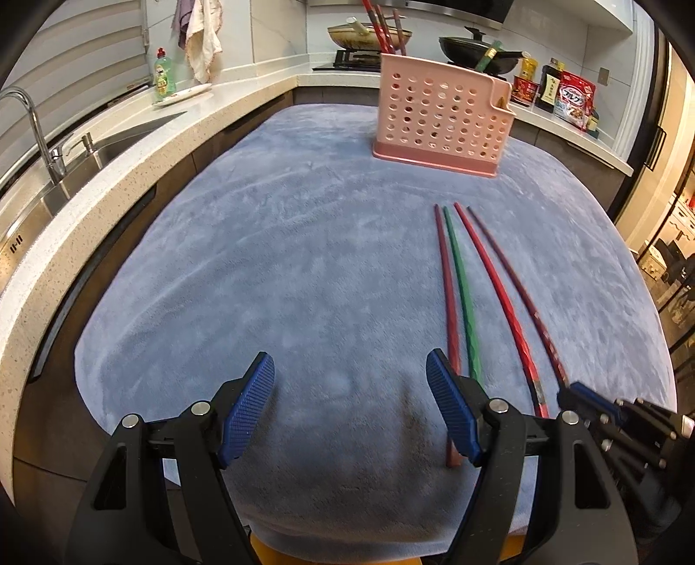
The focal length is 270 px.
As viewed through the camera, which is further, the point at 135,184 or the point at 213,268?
the point at 135,184

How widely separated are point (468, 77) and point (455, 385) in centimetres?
32.6

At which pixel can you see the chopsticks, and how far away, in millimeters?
[460,278], 202 millimeters

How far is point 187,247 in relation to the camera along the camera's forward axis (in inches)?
8.51

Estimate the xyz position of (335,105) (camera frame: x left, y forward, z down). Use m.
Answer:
(0.029, 0.516, -0.403)

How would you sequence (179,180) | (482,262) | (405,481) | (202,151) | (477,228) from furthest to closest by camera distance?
(202,151) → (179,180) → (477,228) → (482,262) → (405,481)

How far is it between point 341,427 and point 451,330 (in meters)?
0.097

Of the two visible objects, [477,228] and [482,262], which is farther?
[477,228]

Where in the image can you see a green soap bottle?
(161, 72)

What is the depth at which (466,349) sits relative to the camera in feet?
0.548

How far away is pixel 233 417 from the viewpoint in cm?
7.1

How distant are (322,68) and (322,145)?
0.609m

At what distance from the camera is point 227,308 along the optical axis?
0.587 feet

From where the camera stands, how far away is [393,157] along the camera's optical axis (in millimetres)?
327

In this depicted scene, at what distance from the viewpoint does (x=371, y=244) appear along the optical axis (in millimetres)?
223

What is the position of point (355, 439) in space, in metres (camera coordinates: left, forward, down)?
(-0.004, 0.130, 0.087)

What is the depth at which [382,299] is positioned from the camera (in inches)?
7.45

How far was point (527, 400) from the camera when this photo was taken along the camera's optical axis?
0.140 meters

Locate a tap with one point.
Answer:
(39, 144)

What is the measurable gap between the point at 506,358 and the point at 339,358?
11.8cm
